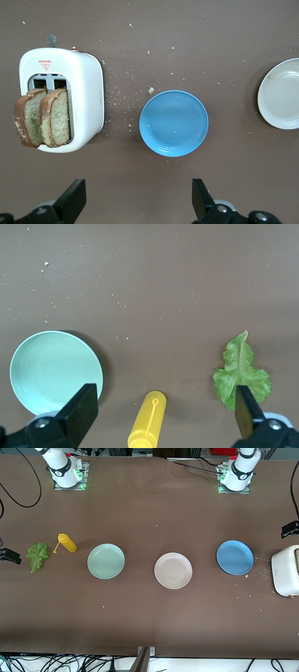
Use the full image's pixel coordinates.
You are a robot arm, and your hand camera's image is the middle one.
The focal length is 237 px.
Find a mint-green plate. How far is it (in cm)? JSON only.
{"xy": [55, 371], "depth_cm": 50.5}
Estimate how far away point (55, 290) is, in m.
0.492
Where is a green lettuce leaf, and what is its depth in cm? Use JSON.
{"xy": [241, 374], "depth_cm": 48.4}
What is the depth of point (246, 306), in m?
0.481
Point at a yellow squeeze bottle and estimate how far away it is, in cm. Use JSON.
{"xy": [147, 423], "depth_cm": 39.1}
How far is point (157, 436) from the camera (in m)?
0.390
